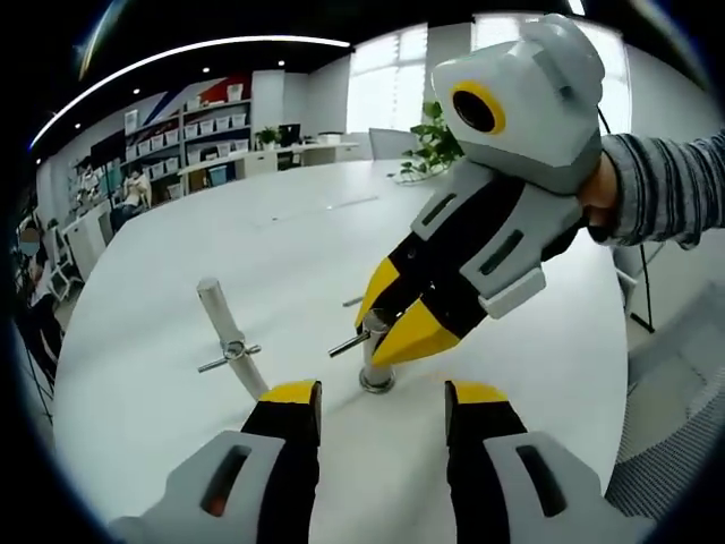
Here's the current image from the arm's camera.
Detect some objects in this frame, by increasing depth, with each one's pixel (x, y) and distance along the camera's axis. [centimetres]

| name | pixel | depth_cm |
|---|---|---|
| green potted plant | [437, 150] | 70.3 |
| green potted plant | [267, 137] | 243.4 |
| computer monitor | [290, 134] | 276.7 |
| storage bin | [221, 122] | 300.9 |
| storage bin | [194, 156] | 301.8 |
| storage bin | [238, 120] | 319.2 |

